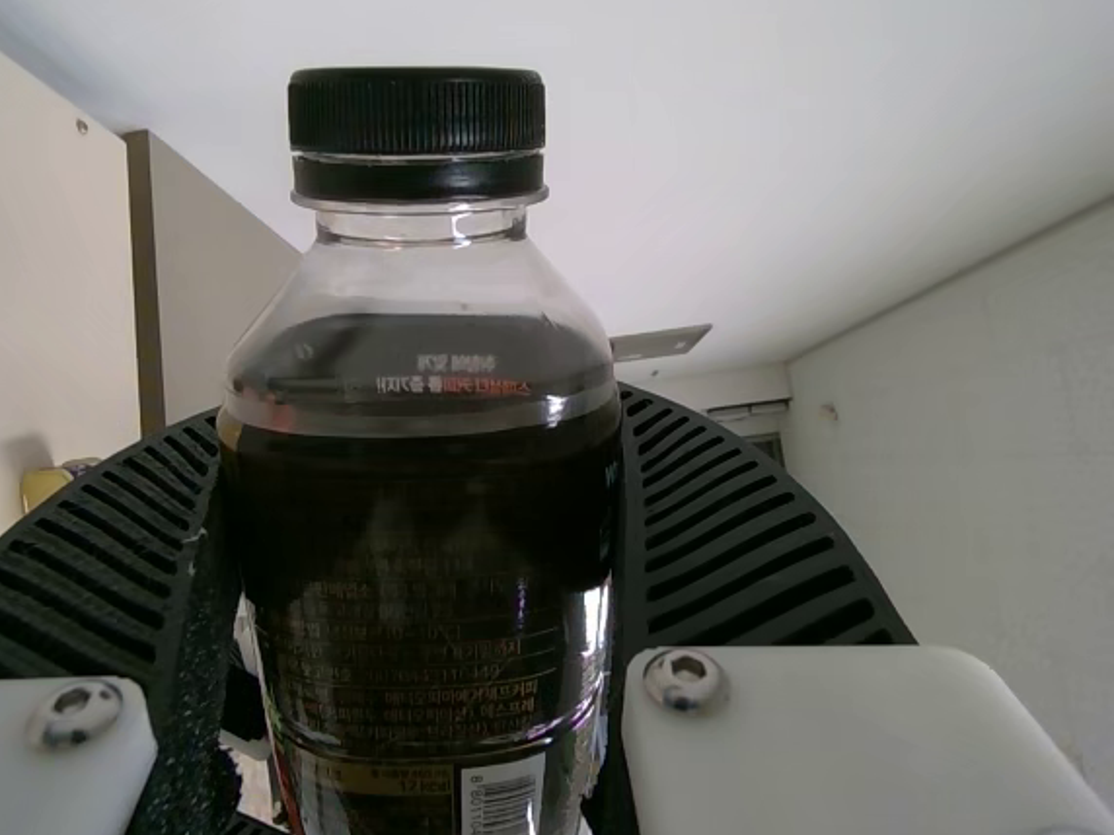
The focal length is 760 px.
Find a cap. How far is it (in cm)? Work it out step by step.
Location: (380, 135)
Edges: (416, 69), (418, 200)
Size in the image = sqrt((418 - 416)^2 + (200 - 69)^2) = 131 px
Real size: about 1.6 cm
Distance from the camera = focal length * real size / size in the image = 760 * 1.6 / 131 = 9.3 cm
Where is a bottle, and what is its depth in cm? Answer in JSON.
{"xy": [419, 419], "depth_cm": 9.4}
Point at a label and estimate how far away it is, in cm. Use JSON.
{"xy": [501, 797], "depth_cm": 10.9}
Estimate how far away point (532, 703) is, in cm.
10.6
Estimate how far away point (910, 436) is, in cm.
216.7
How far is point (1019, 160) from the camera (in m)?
1.230
